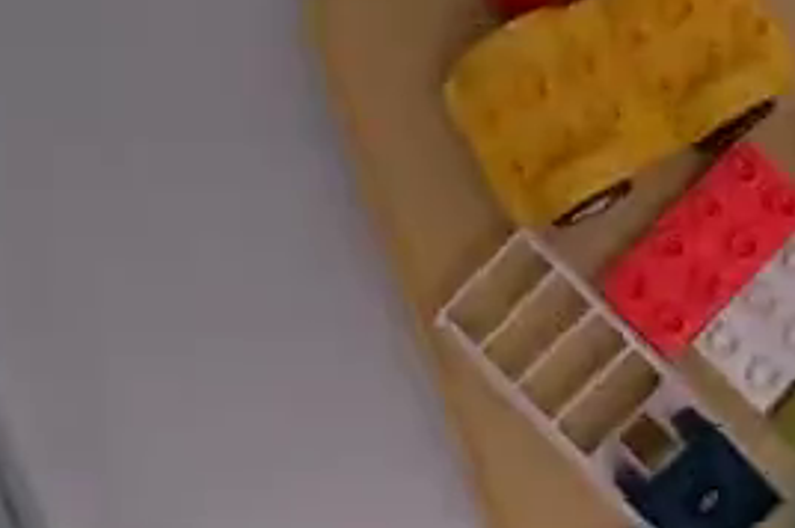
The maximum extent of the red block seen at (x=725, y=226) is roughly 6.4 cm.
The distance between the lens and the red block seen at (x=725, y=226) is 35.2 cm.
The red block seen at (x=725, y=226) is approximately 3.2 cm in width.
